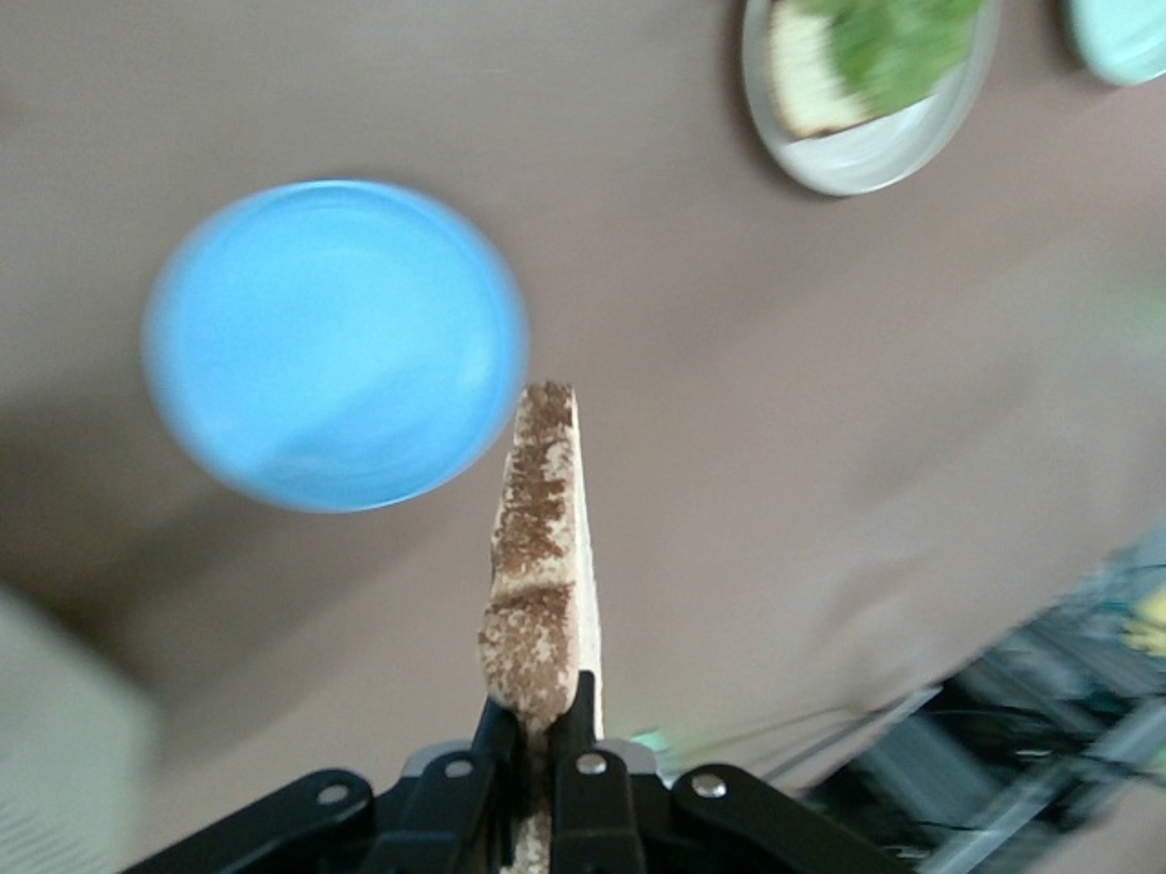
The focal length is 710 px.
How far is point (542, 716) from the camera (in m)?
0.133
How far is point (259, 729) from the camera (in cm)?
51.0
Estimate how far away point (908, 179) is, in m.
0.548
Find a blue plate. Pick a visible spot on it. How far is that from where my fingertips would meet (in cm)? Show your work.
Where the fingertips would meet: pixel (544, 711), depth: about 16.4 cm
Blue plate: pixel (334, 335), depth: about 41.9 cm
Forward = object depth - fingertip depth = 41.9 - 16.4 = 25.5 cm
Right of the fingertips: about -14.1 cm
Down from the fingertips: about -12.7 cm
Distance = sqrt(forward^2 + right^2 + down^2) = sqrt(25.5^2 + (-14.1)^2 + (-12.7)^2) = 31.8 cm
